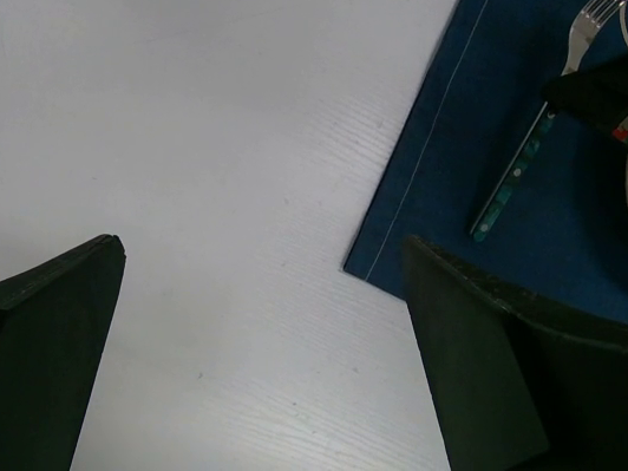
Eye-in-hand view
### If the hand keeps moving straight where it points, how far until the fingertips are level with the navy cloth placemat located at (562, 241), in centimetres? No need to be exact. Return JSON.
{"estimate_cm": 11}

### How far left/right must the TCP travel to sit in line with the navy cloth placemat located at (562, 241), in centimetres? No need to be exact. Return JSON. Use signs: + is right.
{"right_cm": 22}

